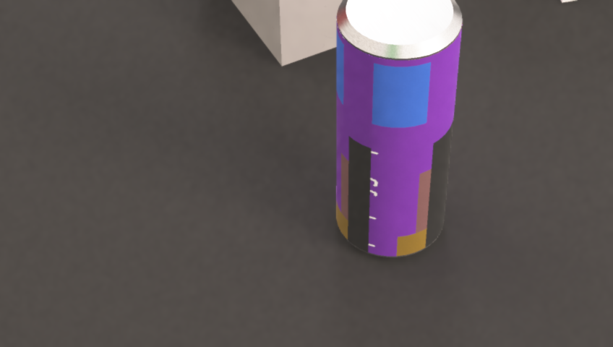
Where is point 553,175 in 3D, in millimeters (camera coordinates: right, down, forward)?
(126, 1, 667)

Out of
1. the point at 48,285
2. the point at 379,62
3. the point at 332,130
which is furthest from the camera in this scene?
the point at 332,130

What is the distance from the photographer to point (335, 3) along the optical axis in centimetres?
71.6

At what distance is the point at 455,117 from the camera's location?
0.70m

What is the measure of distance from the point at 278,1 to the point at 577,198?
18.8cm

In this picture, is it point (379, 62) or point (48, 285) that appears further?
point (48, 285)

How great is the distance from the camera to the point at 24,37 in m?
0.75

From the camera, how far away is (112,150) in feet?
2.25

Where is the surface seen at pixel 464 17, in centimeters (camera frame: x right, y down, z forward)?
(9.1, -9.0, 75.5)

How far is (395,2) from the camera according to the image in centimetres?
55.4

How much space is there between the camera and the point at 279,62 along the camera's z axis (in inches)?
28.73

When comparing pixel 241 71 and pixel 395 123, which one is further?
pixel 241 71

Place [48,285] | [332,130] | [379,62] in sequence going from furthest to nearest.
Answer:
[332,130] > [48,285] > [379,62]

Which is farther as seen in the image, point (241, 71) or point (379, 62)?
point (241, 71)

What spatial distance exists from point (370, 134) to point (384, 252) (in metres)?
0.08

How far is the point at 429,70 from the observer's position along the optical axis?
1.781ft

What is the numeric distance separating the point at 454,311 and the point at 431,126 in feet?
0.31

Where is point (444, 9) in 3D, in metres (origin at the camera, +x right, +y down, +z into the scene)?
(0.058, -0.069, 0.550)

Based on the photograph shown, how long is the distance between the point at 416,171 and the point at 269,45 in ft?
0.59

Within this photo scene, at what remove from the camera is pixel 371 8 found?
0.55m

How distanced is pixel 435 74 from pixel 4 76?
11.22 inches

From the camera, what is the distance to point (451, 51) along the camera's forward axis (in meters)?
0.55

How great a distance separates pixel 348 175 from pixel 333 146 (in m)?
0.09
